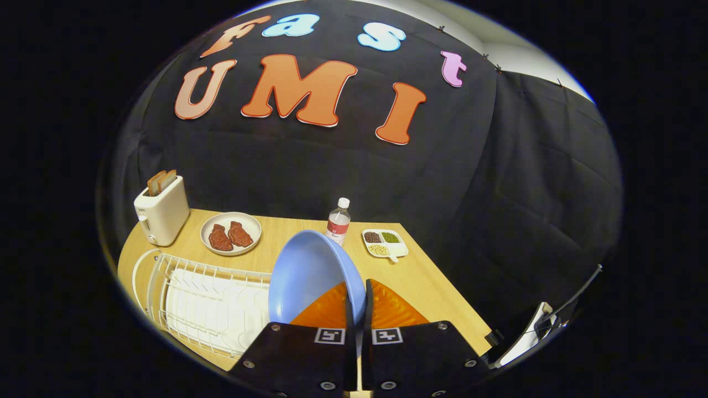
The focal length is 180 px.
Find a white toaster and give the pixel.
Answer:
(161, 213)

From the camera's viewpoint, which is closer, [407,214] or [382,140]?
[382,140]

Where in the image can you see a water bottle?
(338, 221)

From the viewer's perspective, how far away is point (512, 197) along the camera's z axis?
24.27 inches

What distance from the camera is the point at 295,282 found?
0.21 meters

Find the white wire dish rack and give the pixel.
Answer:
(204, 301)

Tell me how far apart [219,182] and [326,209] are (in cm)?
43.2

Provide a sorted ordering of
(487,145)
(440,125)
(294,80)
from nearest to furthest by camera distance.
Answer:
1. (294,80)
2. (440,125)
3. (487,145)

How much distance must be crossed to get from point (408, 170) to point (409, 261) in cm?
41.0

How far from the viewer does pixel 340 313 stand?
8.7 cm

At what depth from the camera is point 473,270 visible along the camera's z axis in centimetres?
74.7

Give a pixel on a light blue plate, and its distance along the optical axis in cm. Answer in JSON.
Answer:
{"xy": [307, 273], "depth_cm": 20.4}

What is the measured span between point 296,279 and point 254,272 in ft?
0.43

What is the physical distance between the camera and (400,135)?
623 mm

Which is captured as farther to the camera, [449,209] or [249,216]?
[449,209]

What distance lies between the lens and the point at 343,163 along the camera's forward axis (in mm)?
619

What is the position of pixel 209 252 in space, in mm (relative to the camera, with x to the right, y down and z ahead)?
(-371, 132, 325)

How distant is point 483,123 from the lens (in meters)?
0.67

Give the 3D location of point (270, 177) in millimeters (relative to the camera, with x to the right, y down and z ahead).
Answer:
(-299, -113, 566)

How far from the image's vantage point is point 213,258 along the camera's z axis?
31.5cm

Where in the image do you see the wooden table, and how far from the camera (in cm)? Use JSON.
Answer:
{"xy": [426, 282], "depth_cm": 44.1}

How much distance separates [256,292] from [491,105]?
130.2 centimetres
